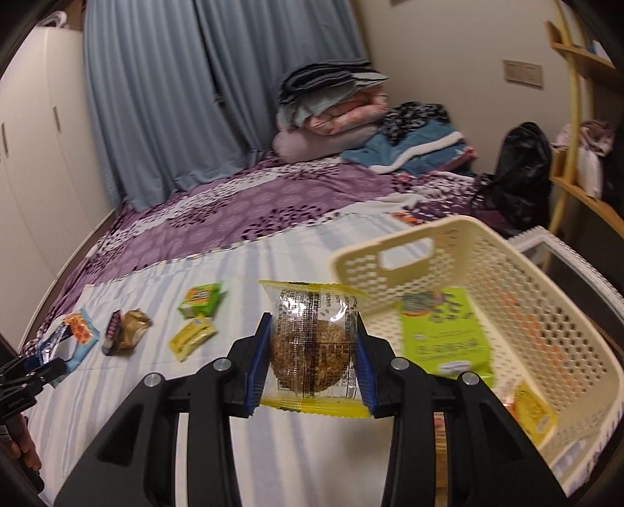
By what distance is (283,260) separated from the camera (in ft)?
1.482

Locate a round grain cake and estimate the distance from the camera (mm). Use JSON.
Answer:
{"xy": [312, 343], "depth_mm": 103}

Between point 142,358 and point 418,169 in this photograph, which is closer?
point 142,358

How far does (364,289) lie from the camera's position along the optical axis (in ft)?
0.863

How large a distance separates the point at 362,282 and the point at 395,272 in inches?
1.58

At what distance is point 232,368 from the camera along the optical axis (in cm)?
7.3

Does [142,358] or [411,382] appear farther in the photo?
[142,358]

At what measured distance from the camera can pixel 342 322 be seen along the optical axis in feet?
0.351

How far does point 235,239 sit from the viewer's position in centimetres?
71.9

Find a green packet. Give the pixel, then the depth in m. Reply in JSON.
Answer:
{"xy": [201, 298], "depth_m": 0.359}

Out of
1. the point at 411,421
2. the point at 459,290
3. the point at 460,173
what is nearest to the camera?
the point at 411,421

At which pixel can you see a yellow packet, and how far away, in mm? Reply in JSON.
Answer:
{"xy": [191, 337], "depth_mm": 304}

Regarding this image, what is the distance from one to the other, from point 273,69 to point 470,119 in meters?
1.187

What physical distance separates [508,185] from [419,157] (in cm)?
44.2

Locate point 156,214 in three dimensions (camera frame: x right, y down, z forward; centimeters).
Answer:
(-86.2, -23.8, 112.0)

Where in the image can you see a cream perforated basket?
(546, 312)

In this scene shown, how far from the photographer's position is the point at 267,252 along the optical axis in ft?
1.638

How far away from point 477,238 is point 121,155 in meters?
1.726

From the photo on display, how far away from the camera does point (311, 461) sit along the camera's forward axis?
15.9 centimetres

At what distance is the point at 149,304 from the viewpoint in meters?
0.419

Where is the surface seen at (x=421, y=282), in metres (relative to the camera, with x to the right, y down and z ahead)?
(0.136, 0.031, 0.273)
